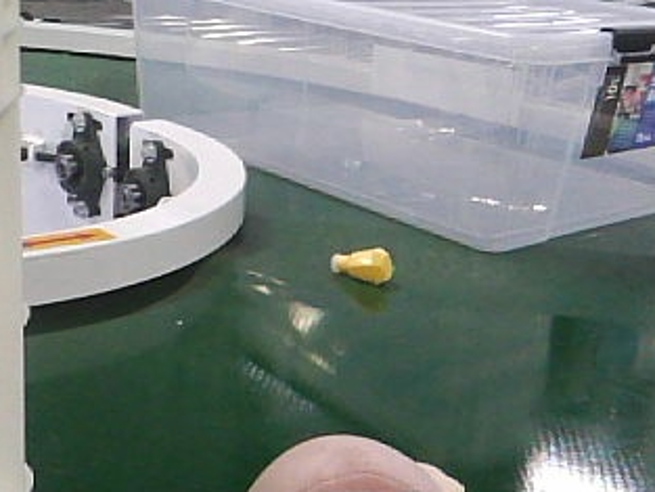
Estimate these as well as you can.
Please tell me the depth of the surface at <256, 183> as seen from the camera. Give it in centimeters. Maybe 96.7 cm.
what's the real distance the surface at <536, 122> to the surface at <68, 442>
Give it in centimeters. Looks like 48.3 cm.
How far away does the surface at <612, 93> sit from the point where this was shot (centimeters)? Approximately 87.2 cm.
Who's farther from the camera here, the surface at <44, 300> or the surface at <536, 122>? The surface at <536, 122> is further.
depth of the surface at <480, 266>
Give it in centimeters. It's 80.0 cm away.
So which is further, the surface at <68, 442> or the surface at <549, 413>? That's the surface at <549, 413>.
